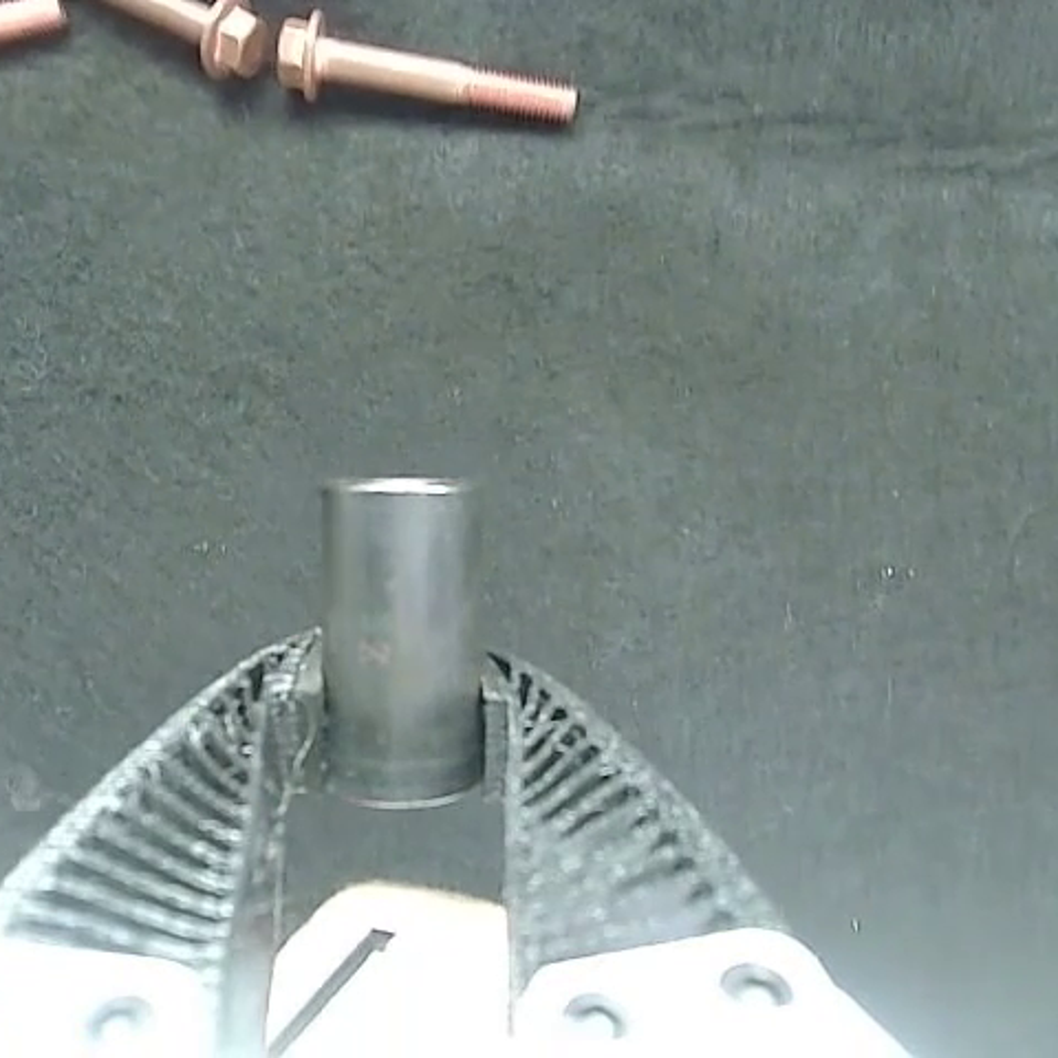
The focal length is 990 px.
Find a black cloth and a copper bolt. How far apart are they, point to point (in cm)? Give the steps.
Black cloth: pixel (768, 342), depth ≈ 25.5 cm
Copper bolt: pixel (311, 60), depth ≈ 24.8 cm
Offset across the image ≈ 13.5 cm
Depth offset = 25.5 − 24.8 = 0.7 cm
Straight-line distance = √(offset across the image² + depth offset²) = √(13.5² + 0.7²) = 13.5 cm
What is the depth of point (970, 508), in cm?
25.2
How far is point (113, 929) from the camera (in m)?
0.08
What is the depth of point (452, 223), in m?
0.26
